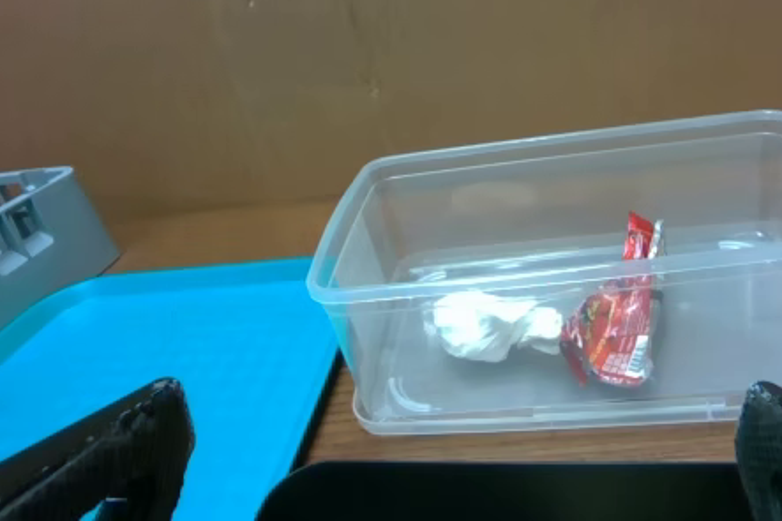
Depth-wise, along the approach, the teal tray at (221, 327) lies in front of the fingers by 30 centimeters.
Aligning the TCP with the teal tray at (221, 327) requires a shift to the left.
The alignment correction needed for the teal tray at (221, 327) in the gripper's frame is 19 centimeters to the left and 21 centimeters down.
